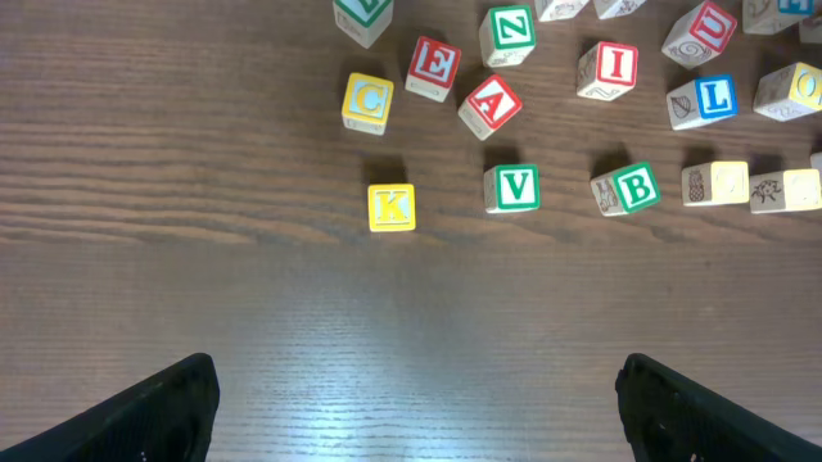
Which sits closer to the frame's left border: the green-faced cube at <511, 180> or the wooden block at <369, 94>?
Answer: the wooden block
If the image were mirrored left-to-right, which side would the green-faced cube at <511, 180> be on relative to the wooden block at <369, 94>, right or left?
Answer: left
